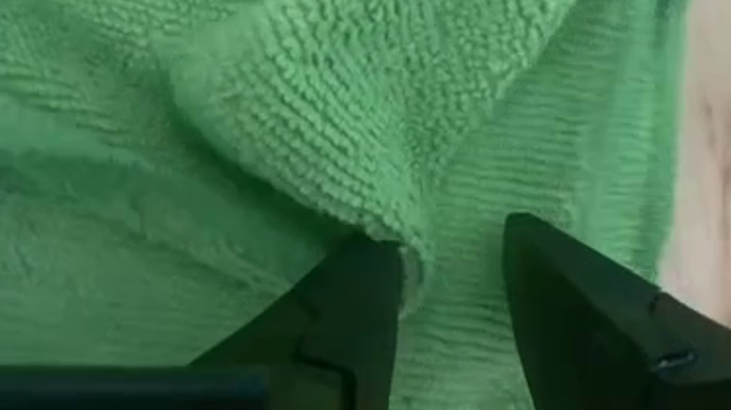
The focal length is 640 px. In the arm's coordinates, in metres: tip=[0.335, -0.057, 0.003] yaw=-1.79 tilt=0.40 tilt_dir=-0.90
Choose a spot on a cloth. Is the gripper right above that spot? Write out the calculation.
Cloth: at (178, 36)
Where the gripper would land: (453, 234)
Error right in the image ~ -0.045 m
Error up in the image ~ 0.033 m
Image right, in the arm's axes = (cos(yaw), sin(yaw)) = (cos(-1.79), sin(-1.79)) = (-0.217, -0.976)
Image up, in the arm's axes = (-sin(yaw), cos(yaw)) = (0.976, -0.217)
Move = error right * image right + error up * image up = -0.045 * (-0.217, -0.976) + 0.033 * (0.976, -0.217) = (0.042, 0.037) m
New position = tip + move = (0.335, -0.057) + (0.042, 0.037) = (0.377, -0.020) m
Length of the move = sqrt(0.042**2 + 0.037**2) = 0.056 m
Lined up (within 0.02 m)? 0.056 >= 0.02, so no
